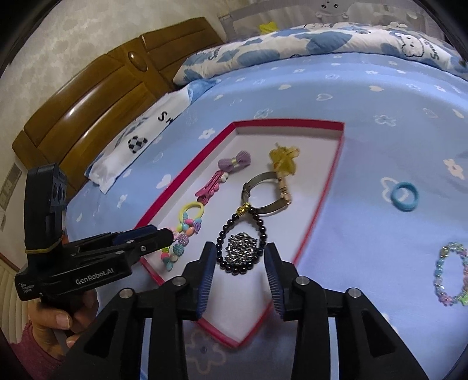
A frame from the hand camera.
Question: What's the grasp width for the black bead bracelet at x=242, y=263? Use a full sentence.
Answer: The span of the black bead bracelet at x=242, y=263 from edge to edge is 6.2 cm.

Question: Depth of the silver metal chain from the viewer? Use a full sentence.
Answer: The range from the camera to the silver metal chain is 16.8 cm.

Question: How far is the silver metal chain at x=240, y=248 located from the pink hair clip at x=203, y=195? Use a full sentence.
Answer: Going straight from the silver metal chain at x=240, y=248 to the pink hair clip at x=203, y=195 covers 9.8 cm.

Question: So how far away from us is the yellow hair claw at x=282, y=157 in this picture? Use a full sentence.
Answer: Along the camera's viewing axis, the yellow hair claw at x=282, y=157 is 20.8 cm out.

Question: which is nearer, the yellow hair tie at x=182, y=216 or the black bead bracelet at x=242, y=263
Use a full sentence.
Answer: Of the black bead bracelet at x=242, y=263 and the yellow hair tie at x=182, y=216, the one nearer the lens is the black bead bracelet.

